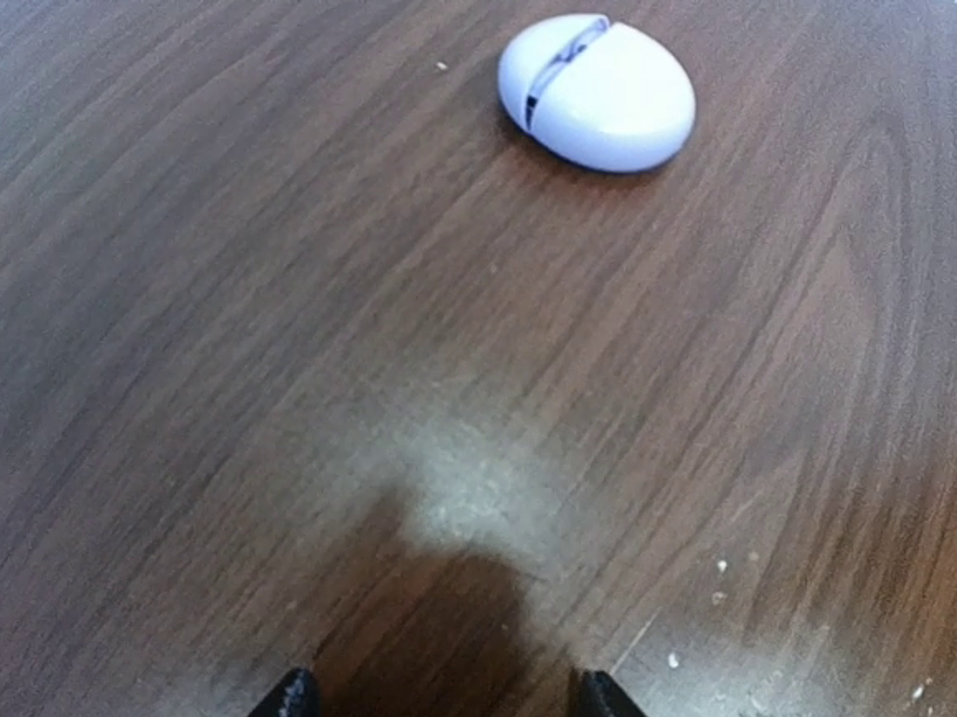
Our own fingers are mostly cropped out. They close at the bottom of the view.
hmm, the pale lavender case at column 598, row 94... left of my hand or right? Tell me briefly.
Right for the pale lavender case at column 598, row 94.
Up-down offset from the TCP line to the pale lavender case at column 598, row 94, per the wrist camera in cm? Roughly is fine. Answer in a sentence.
I'd say 11 centimetres up.
